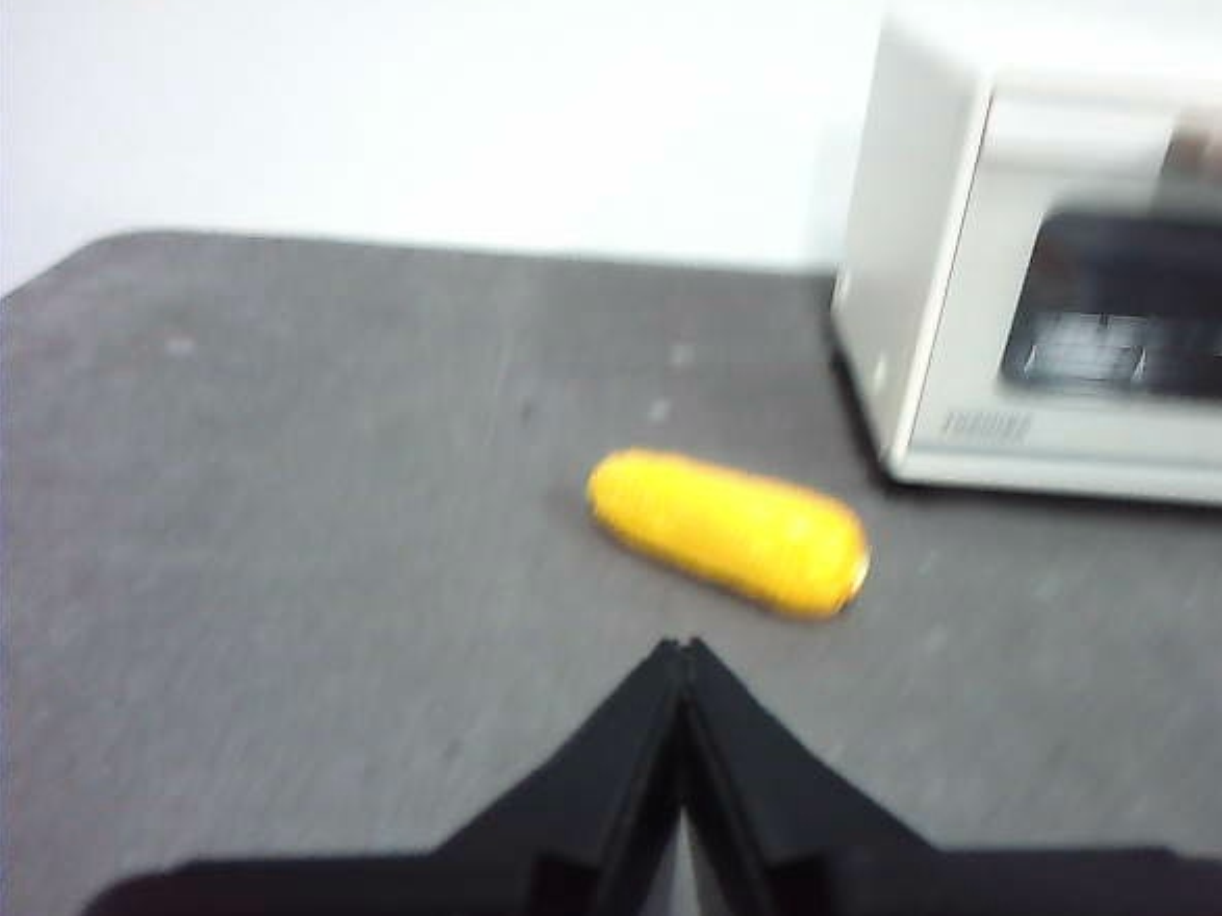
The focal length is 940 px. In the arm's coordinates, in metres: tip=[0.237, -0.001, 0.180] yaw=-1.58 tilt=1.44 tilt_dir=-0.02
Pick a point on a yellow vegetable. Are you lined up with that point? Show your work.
Yellow vegetable: pixel (729, 531)
Where the gripper would land if lowered straight down: below the picture
Gap right in the picture: about 0.033 m
Gap up in the picture: about 0.242 m
Picture right, in the arm's axes = (cos(yaw), sin(yaw)) = (cos(-1.58), sin(-1.58)) = (-0.009, -1.000)
Picture up, in the arm's axes = (-sin(yaw), cos(yaw)) = (1.000, -0.009)
Move = gap right * picture right + gap up * picture up = 0.033 * (-0.009, -1.000) + 0.242 * (1.000, -0.009) = (0.242, -0.035) m
Target = tip + move = (0.237, -0.001) + (0.242, -0.035) = (0.479, -0.036) m
Length of the move = sqrt(0.242^2 + (-0.035)^2) = 0.245 m
Lined up (within 0.02 m)? 0.245 >= 0.02, so no
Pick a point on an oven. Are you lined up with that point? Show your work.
Oven: pixel (1100, 290)
Where the gripper would land if lowered straight down: below the picture
Gap right in the picture: about 0.183 m
Gap up in the picture: about 0.305 m
Picture right, in the arm's axes = (cos(yaw), sin(yaw)) = (cos(-1.58), sin(-1.58)) = (-0.009, -1.000)
Picture up, in the arm's axes = (-sin(yaw), cos(yaw)) = (1.000, -0.009)
Move = gap right * picture right + gap up * picture up = 0.183 * (-0.009, -1.000) + 0.305 * (1.000, -0.009) = (0.303, -0.186) m
Target = tip + move = (0.237, -0.001) + (0.303, -0.186) = (0.540, -0.187) m
Length of the move = sqrt(0.303^2 + (-0.186)^2) = 0.356 m
Lined up (within 0.02 m)? 0.356 >= 0.02, so no
